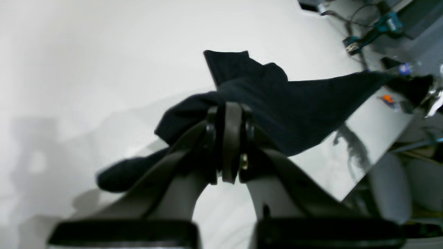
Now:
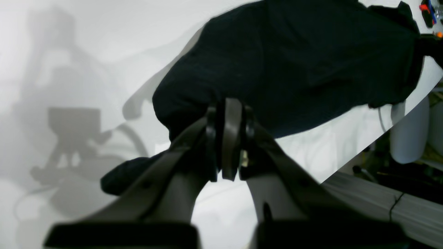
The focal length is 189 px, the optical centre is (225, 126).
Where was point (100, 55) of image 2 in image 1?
[95, 105]
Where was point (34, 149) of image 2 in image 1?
[10, 185]
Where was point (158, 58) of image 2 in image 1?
[144, 109]
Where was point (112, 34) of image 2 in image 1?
[108, 90]
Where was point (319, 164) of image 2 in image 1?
hidden
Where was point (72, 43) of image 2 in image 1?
[73, 95]
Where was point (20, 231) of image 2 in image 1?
out of view
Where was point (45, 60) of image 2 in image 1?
[46, 107]
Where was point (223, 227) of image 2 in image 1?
out of view
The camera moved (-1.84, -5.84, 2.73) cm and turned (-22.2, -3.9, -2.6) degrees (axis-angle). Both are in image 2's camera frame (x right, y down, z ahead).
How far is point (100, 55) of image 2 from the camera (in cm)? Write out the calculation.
Match in image 1: (95, 105)
Lens distortion: small
With the camera's turn undone = (95, 105) rotated by (22.2, 3.9, 2.6) degrees = (100, 20)
Shift in y = 20 - 55 = -35 px
Pixels from centre = 20 - 126 = -106 px
Depth = (focal length × move down - pixels from centre × move ahead) / shift = (189 × (-5.84) - (-106) × 2.73) / (-35) = (-1103.76 - (-289.38)) / (-35) = -814.38 / (-35) = 23.3 cm
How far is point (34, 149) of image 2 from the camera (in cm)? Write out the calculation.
Match in image 1: (10, 185)
Lens distortion: too large to triangulate
Depth by eye ≈ 21.6 cm
